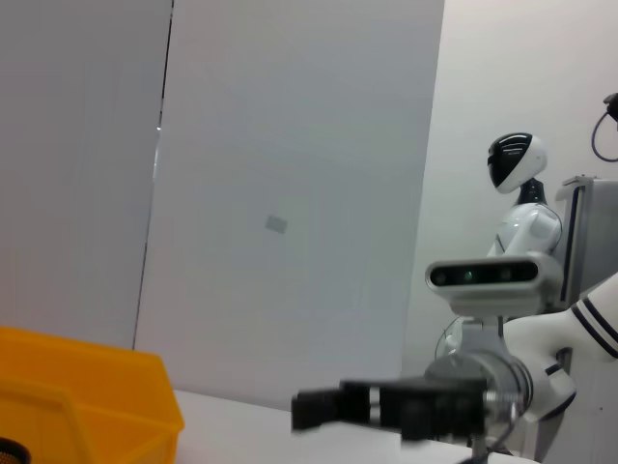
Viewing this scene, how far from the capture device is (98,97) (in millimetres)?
744

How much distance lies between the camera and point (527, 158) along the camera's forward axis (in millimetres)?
2019

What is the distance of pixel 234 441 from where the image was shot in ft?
2.29

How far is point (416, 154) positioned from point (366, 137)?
0.07m

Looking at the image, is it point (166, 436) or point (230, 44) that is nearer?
point (166, 436)

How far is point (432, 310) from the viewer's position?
8.556ft

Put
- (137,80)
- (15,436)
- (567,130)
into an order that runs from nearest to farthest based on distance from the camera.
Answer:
(15,436) → (137,80) → (567,130)

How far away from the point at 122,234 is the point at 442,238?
7.072 ft

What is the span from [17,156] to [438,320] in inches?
86.76

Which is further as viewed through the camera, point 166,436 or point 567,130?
point 567,130

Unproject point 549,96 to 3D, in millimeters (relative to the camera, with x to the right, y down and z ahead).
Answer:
(1165, -653, 2799)

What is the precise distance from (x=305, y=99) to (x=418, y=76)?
0.529ft

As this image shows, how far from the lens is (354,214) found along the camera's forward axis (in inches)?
33.09

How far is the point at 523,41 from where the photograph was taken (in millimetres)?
2827

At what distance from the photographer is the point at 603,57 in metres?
2.78

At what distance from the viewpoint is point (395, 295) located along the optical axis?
0.83 meters

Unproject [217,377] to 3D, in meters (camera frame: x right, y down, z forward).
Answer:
(-0.126, 0.212, 0.876)

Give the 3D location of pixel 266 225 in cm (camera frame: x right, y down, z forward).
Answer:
(-5.4, -1.3, 86.3)

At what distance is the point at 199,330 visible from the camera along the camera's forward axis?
0.88 m

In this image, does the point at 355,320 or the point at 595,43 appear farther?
the point at 595,43

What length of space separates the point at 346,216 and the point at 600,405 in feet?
4.86

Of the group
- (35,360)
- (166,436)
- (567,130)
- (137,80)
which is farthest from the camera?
(567,130)

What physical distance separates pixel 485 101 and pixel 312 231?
224.4cm
